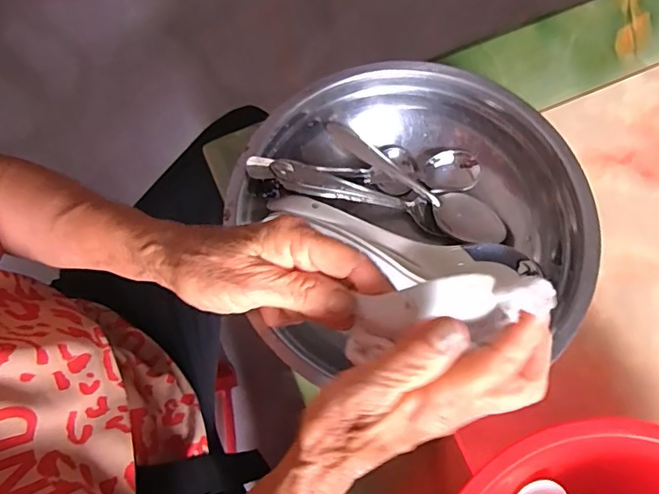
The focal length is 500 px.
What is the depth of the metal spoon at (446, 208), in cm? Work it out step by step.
Opposite edges: (326, 131), (507, 232)
True size across the view ≈ 17.4 cm
Size in the image = √((507 - 326)² + (232 - 131)²) = 207 px
Depth = focal length · true size / size in the image = 500 · 17.4 / 207 = 42.0 cm
